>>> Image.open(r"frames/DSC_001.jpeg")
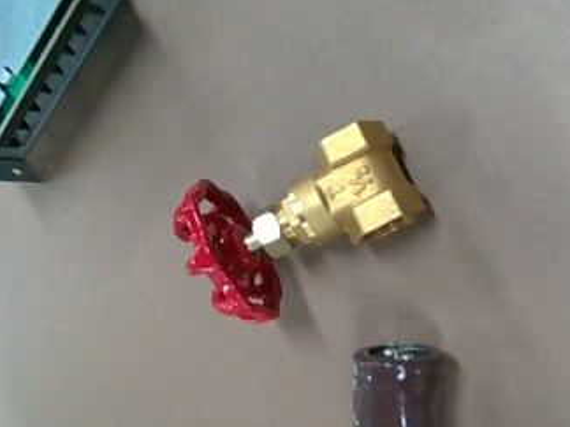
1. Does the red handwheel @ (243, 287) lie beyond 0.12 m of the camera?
yes
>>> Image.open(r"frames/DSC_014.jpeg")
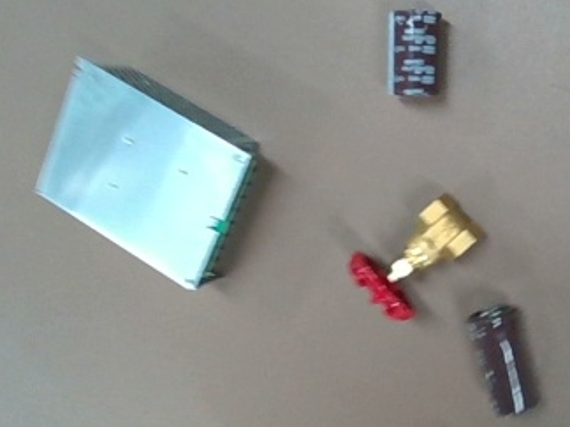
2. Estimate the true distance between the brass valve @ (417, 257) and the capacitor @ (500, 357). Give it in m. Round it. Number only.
0.08
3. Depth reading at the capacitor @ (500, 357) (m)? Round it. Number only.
0.38
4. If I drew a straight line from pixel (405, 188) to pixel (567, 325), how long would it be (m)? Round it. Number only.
0.13
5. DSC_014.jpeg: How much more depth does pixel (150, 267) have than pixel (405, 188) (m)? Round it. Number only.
0.09
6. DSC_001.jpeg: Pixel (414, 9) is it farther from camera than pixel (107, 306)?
no
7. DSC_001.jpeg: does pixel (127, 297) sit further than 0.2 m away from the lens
yes
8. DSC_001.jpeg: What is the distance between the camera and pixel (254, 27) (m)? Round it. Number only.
0.26
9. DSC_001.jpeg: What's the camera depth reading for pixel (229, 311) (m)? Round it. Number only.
0.22
